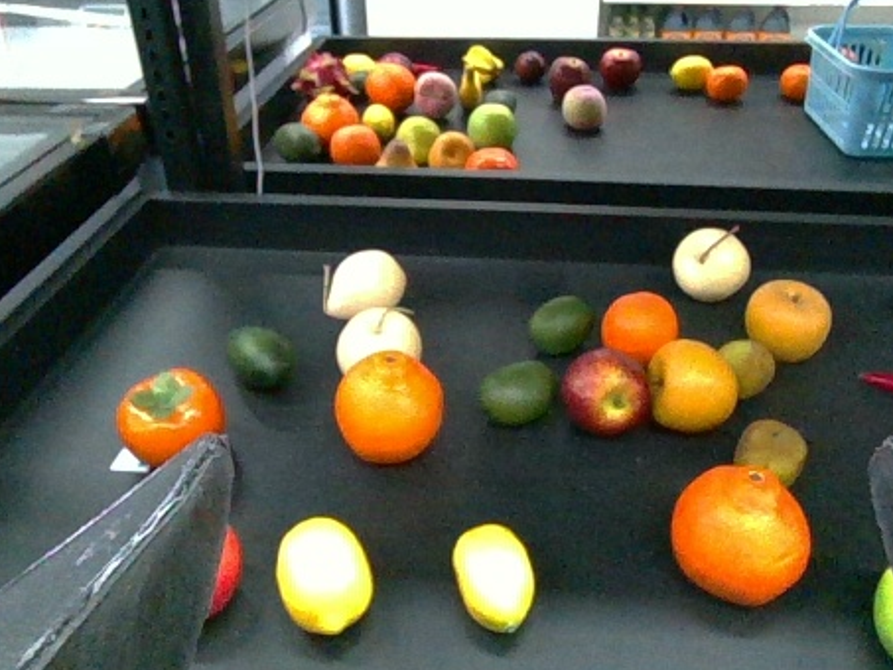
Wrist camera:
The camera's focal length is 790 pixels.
How long would the lemon be if I held it up to a ruler, in metres?

That's around 0.080 m.

need width of the lemon
(Unit: metres)

Maybe 0.057 m.

I need the actual distance from the lemon @ (x=493, y=574) to the shelf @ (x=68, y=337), not the on-screen one. (Unit: metres)

It comes to 0.572 m.

